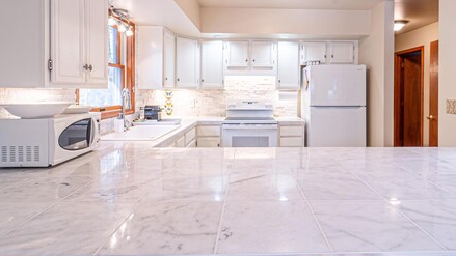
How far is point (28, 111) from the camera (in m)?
1.44
